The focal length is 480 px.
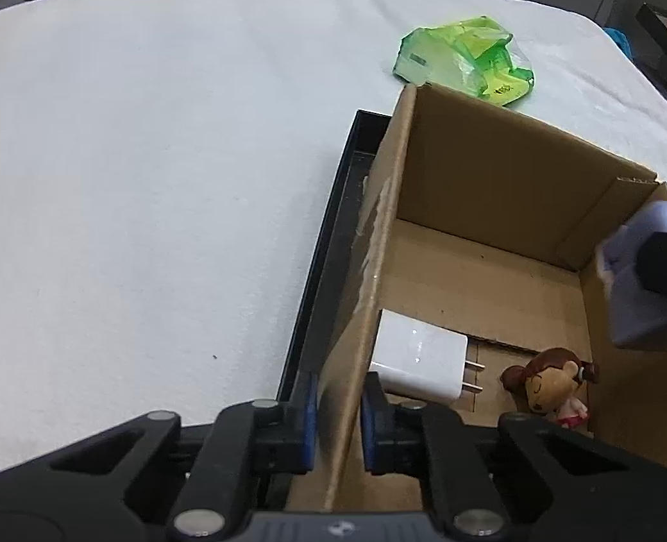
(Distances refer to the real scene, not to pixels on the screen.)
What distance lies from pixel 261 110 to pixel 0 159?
207 millimetres

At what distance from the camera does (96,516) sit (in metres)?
0.056

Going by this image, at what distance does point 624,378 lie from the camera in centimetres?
19.9

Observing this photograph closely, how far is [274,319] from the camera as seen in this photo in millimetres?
244

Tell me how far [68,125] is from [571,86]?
19.59 inches

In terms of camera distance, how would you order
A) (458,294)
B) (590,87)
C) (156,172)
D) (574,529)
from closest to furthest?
(574,529) → (458,294) → (156,172) → (590,87)

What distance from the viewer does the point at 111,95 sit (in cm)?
34.1

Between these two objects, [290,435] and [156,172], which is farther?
[156,172]

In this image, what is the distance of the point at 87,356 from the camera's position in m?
0.216

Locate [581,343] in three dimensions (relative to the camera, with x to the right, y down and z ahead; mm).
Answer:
(140, 41, 242)

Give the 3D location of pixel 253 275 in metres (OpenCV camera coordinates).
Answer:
(-0.044, 0.002, 0.258)

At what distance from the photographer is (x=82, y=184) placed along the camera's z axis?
0.283 m

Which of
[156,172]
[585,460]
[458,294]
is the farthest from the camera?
[156,172]

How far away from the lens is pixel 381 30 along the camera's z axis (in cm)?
45.6

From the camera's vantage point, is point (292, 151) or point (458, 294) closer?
point (458, 294)

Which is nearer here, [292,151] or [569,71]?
[292,151]

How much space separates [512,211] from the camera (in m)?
0.251

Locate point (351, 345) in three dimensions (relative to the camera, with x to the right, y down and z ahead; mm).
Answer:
(5, 22, 141)

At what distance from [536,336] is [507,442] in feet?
0.569

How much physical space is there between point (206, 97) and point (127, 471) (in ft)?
1.096

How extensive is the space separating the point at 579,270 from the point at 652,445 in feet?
0.440

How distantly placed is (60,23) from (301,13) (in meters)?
0.270

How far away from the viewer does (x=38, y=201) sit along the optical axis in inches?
10.63
